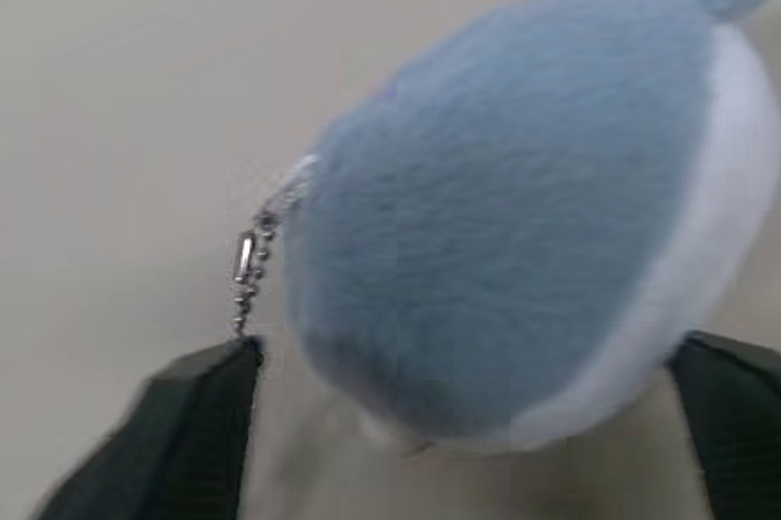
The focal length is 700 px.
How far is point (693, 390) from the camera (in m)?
0.091
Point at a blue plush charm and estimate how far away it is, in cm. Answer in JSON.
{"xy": [516, 225], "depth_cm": 9.3}
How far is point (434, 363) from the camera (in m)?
0.100
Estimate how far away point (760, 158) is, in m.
0.106
